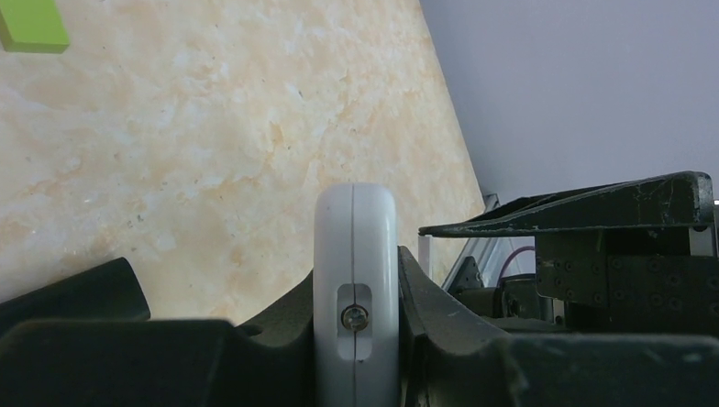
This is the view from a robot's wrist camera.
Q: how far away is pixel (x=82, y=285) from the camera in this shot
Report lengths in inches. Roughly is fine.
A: 8 inches.
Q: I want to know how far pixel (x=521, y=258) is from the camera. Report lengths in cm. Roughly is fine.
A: 83 centimeters.
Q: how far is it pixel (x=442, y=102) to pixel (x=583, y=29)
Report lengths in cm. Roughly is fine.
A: 24 centimeters.
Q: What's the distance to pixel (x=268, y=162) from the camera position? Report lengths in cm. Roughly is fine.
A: 33 centimeters.
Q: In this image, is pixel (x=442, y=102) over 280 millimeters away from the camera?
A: Yep.
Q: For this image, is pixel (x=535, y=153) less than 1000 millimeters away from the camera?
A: Yep.
